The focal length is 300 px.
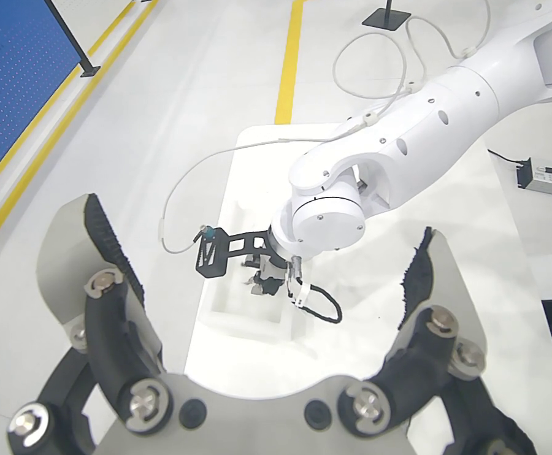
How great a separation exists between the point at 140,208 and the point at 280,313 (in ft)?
4.023

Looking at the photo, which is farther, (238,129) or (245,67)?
(245,67)

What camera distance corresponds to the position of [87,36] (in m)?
2.280

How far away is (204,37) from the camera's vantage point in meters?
2.392

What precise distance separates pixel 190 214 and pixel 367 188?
47.58 inches

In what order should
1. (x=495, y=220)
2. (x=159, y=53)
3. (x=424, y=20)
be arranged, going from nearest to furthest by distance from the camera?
(x=495, y=220) → (x=424, y=20) → (x=159, y=53)

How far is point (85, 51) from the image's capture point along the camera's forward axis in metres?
2.312

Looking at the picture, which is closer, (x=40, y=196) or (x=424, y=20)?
(x=40, y=196)

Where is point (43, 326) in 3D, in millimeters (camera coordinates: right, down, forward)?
(-1011, 436, 1215)

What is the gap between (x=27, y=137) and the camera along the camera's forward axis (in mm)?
1980

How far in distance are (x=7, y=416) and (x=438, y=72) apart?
9.198 ft

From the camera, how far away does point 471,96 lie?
28.8 cm

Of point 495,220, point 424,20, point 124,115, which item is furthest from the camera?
point 424,20

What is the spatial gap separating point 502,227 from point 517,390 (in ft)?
0.943

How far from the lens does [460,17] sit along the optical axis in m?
2.096

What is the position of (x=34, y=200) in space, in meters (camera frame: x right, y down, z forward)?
(-1.454, -0.159, 1.637)

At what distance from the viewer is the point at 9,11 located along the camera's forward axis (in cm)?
157.9

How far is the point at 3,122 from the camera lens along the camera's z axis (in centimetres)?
165.8

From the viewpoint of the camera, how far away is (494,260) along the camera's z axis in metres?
0.547

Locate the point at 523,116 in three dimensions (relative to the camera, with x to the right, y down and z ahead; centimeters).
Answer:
(132.9, -58.9, 153.8)

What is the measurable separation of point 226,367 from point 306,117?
151.6 centimetres

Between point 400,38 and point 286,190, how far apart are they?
2.051 metres

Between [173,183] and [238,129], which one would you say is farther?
[238,129]
